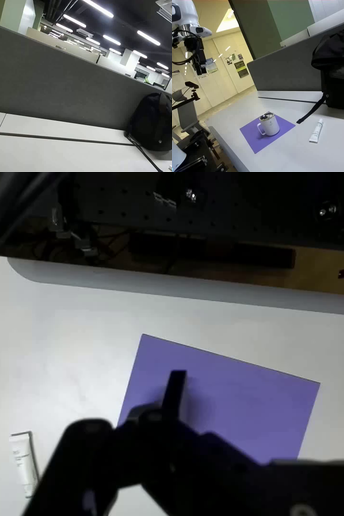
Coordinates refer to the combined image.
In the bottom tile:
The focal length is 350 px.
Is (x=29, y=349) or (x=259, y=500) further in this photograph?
(x=29, y=349)

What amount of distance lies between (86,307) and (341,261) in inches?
50.92

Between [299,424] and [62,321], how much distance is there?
1.471 feet

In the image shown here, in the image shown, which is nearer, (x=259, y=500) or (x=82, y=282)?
(x=259, y=500)

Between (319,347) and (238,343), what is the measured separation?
5.62 inches

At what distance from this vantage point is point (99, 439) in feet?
0.35

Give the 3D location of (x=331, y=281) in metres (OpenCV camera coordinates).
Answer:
(0.717, -0.281, 1.500)

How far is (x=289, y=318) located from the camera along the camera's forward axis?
585mm

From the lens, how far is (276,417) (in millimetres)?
611

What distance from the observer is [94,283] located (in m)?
0.60

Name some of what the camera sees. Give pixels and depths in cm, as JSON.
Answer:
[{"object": "purple sheet", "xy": [244, 387], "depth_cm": 60.6}]

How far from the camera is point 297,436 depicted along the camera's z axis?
0.61 metres

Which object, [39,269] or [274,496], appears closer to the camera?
[274,496]

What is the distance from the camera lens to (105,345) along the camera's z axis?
610 mm

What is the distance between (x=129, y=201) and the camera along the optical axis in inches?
21.17

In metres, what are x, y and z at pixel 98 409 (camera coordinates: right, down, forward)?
(-0.125, 0.114, 0.626)

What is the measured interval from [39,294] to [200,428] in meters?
0.35

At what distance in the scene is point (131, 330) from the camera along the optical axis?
23.78 inches
